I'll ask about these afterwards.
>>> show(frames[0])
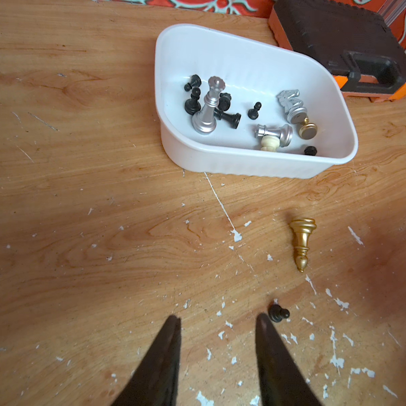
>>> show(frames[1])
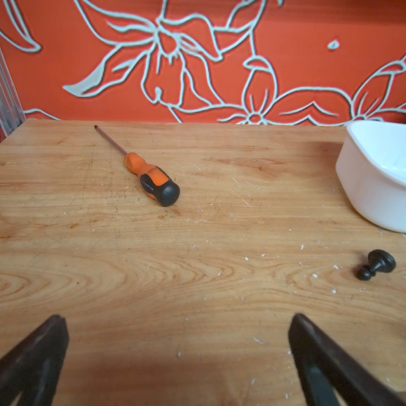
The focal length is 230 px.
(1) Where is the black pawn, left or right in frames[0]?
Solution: right
